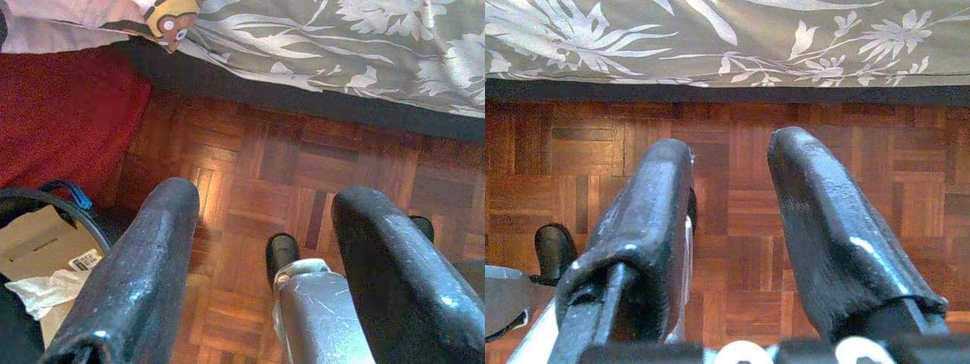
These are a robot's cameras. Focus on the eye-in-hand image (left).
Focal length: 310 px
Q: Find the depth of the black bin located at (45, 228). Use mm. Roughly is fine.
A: 481
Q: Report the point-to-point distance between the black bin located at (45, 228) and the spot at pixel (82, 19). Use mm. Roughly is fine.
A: 335
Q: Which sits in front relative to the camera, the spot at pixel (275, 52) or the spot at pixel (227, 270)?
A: spot at pixel (275, 52)
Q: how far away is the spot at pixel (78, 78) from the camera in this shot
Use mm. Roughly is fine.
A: 476
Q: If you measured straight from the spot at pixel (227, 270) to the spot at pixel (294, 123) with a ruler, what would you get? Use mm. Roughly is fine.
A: 350
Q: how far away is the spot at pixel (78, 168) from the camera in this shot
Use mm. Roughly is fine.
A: 541
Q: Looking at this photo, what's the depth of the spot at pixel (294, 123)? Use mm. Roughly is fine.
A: 661
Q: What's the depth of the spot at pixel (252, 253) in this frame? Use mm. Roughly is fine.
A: 658
